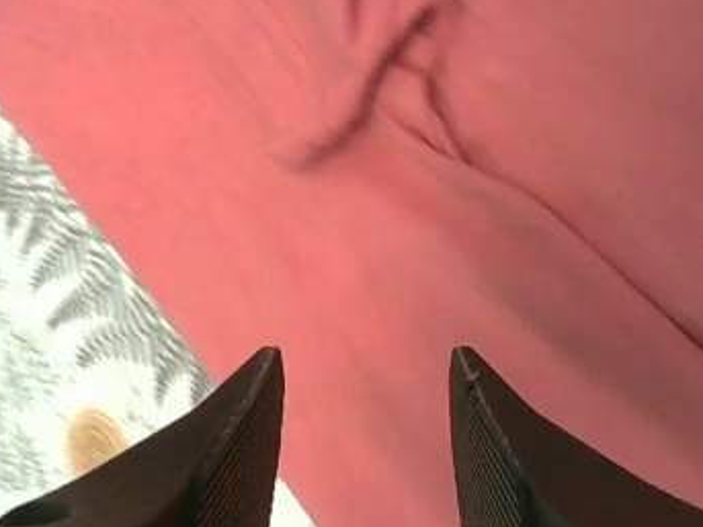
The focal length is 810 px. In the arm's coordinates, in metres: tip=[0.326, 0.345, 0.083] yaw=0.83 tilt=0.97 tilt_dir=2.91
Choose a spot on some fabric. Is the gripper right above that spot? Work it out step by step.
Fabric: pixel (609, 76)
Going straight down, the gripper lands at: (515, 325)
Gap right in the picture ≈ 0.020 m
Gap up in the picture ≈ 0.060 m
Picture right, in the arm's axes = (cos(yaw), sin(yaw)) = (cos(0.83), sin(0.83)) = (0.675, 0.738)
Picture up, in the arm's axes = (-sin(yaw), cos(yaw)) = (-0.738, 0.675)
Move = gap right · picture right + gap up · picture up = 0.020 · (0.675, 0.738) + 0.060 · (-0.738, 0.675) = (-0.031, 0.055) m
New position = tip + move = (0.326, 0.345) + (-0.031, 0.055) = (0.295, 0.400) m
Length of the move = √((-0.031)² + 0.055²) = 0.063 m
Lined up (within 0.02 m)? 0.063 ≥ 0.02, so no
